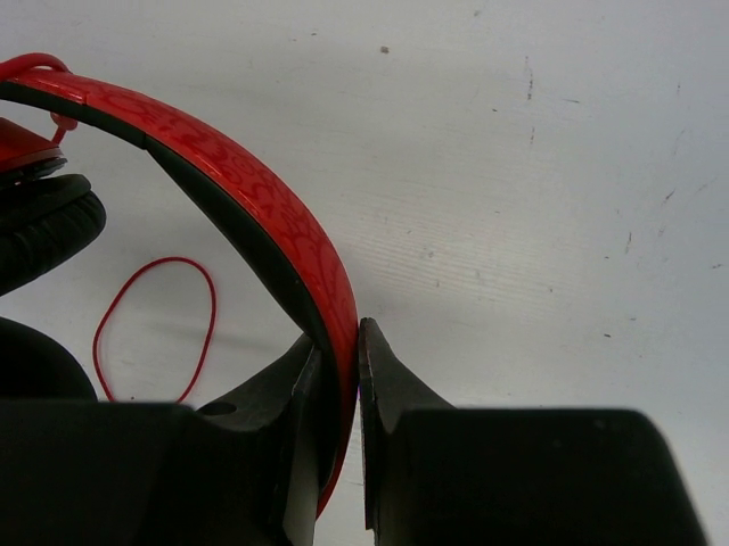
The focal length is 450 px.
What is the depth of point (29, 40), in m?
0.35
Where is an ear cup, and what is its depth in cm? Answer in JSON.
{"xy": [51, 216], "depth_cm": 12.7}
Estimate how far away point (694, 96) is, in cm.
32.0
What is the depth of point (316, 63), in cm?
33.8
